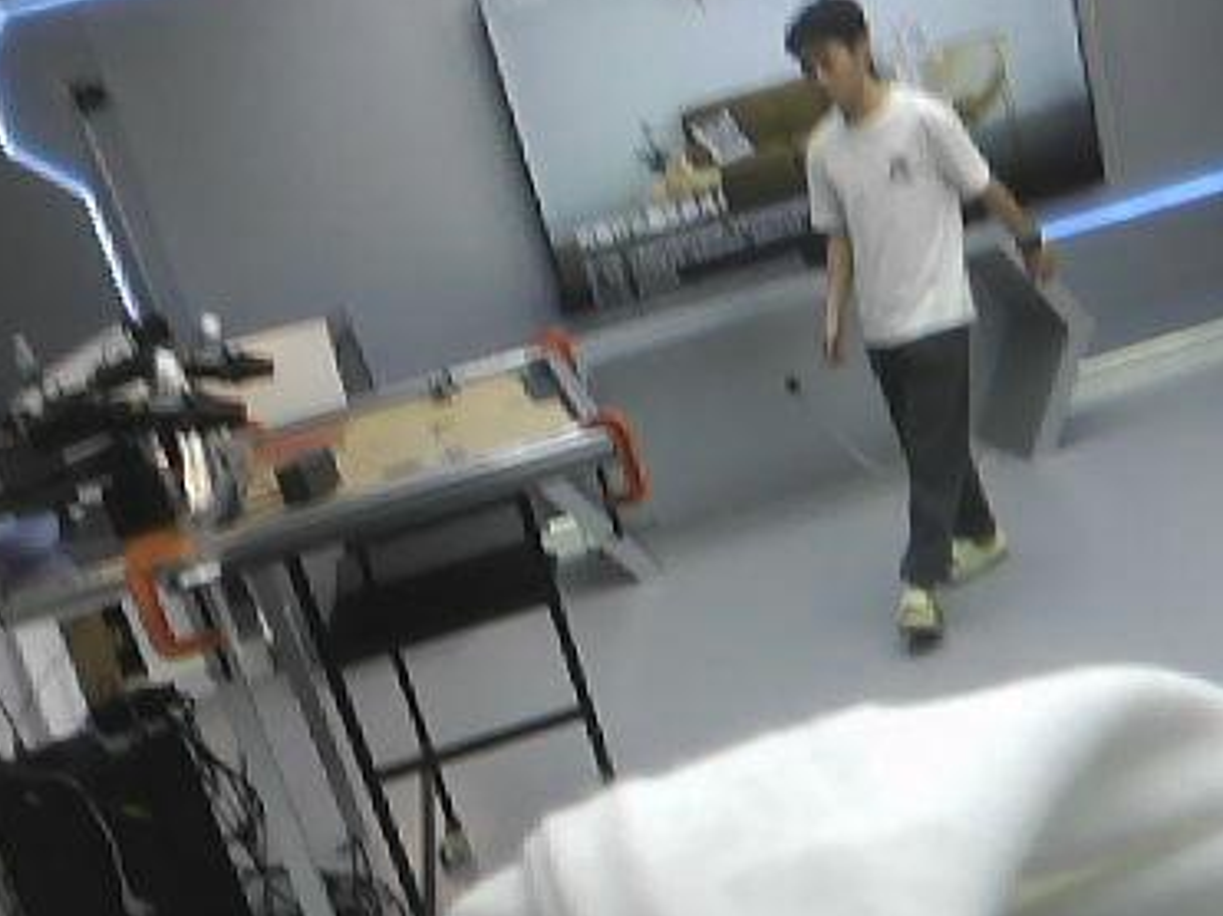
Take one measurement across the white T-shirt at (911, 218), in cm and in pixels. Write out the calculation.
True size ~ 55.4 cm
Edges: (867, 119), (958, 324)
Apparent size = sqrt((958 - 867)**2 + (324 - 119)**2) = 224 px
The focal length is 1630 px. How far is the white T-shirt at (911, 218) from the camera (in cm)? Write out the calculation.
Distance from the camera = focal length * true size / apparent size = 1630 * 55.4 / 224 = 403.1 cm
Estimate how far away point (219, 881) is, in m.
3.102
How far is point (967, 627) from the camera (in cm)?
418.9
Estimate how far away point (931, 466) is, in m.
4.262
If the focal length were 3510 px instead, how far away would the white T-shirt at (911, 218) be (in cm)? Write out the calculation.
Distance from the camera = focal length * true size / apparent size = 3510 * 55.4 / 224 = 868.1 cm
